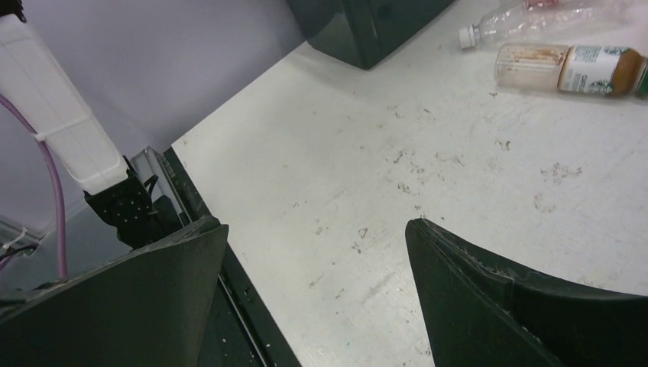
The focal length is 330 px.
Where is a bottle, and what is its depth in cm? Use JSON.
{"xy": [581, 69], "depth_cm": 38.2}
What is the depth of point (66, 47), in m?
0.55
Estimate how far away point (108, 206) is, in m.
0.41
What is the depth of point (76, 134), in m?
0.37
